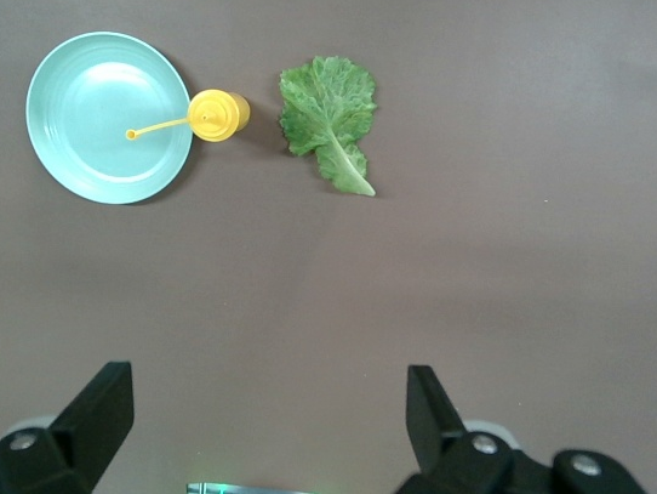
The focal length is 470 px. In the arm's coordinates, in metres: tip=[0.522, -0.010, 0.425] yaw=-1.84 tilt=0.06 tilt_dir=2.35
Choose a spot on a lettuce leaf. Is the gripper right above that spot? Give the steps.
Lettuce leaf: at (329, 118)
Going straight down, the gripper lands at: (302, 195)
Gap right in the picture ≈ 0.032 m
Gap up in the picture ≈ 0.094 m
Picture right, in the arm's axes = (cos(yaw), sin(yaw)) = (cos(-1.84), sin(-1.84)) = (-0.266, -0.964)
Picture up, in the arm's axes = (-sin(yaw), cos(yaw)) = (0.964, -0.266)
Move = gap right × picture right + gap up × picture up = 0.032 × (-0.266, -0.964) + 0.094 × (0.964, -0.266) = (0.082, -0.056) m
Goal = tip + move = (0.522, -0.010) + (0.082, -0.056) = (0.604, -0.066) m
Length of the move = √(0.082² + (-0.056)²) = 0.099 m
Lined up (within 0.02 m)? 0.099 ≥ 0.02, so no
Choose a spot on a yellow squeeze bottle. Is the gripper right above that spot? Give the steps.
Yellow squeeze bottle: at (218, 113)
Going straight down, the gripper lands at: (302, 195)
Gap right in the picture ≈ -0.071 m
Gap up in the picture ≈ 0.098 m
Picture right, in the arm's axes = (cos(yaw), sin(yaw)) = (cos(-1.84), sin(-1.84)) = (-0.266, -0.964)
Picture up, in the arm's axes = (-sin(yaw), cos(yaw)) = (0.964, -0.266)
Move = gap right × picture right + gap up × picture up = -0.071 × (-0.266, -0.964) + 0.098 × (0.964, -0.266) = (0.113, 0.042) m
Goal = tip + move = (0.522, -0.010) + (0.113, 0.042) = (0.635, 0.032) m
Length of the move = √(0.113² + 0.042²) = 0.121 m
Lined up (within 0.02 m)? 0.121 ≥ 0.02, so no
